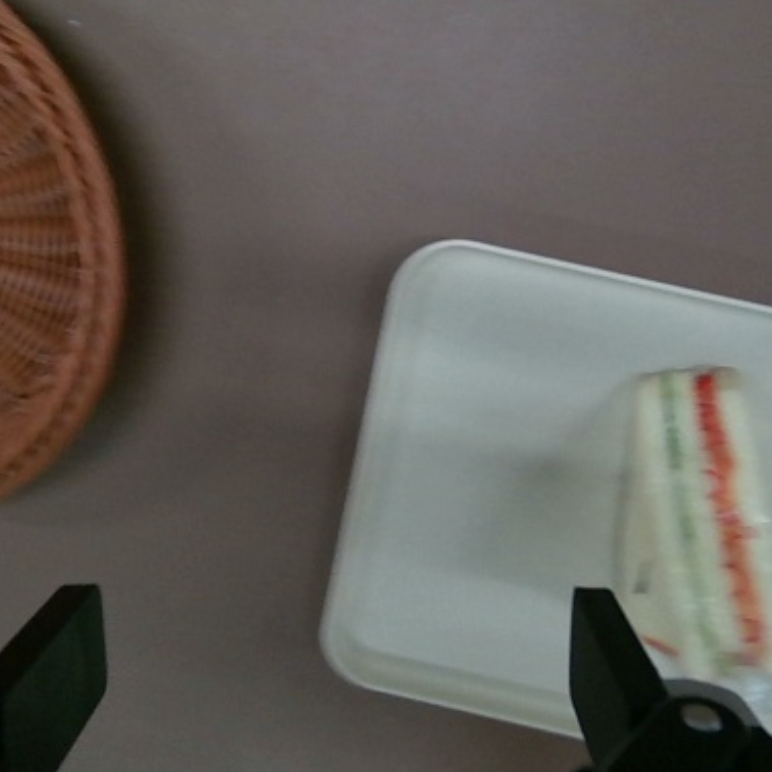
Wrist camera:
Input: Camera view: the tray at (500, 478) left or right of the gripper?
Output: right
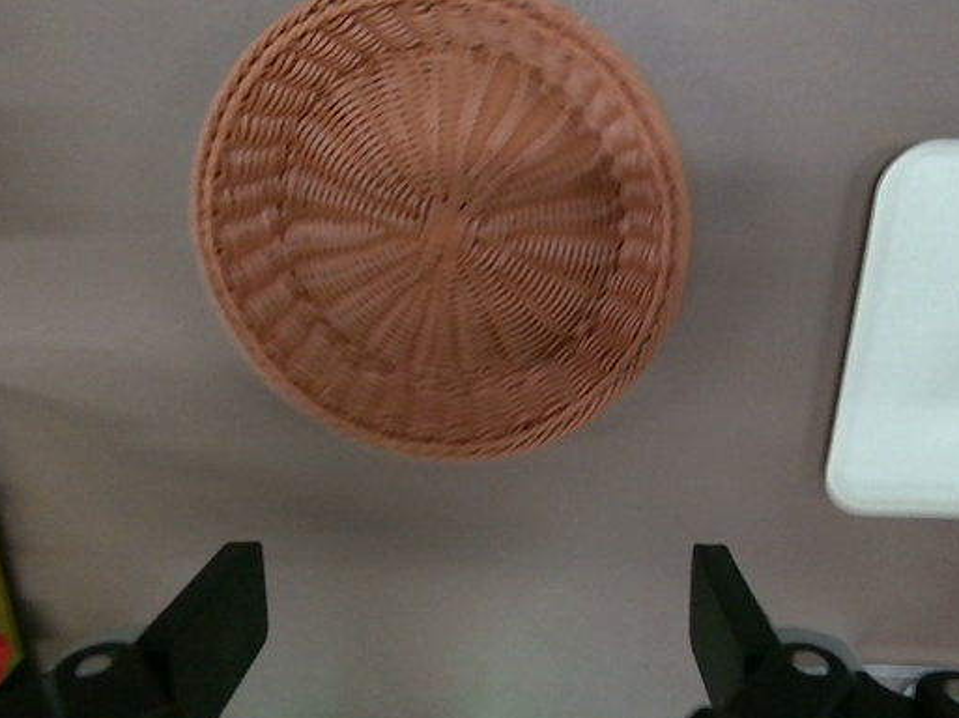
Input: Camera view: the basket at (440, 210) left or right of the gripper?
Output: left
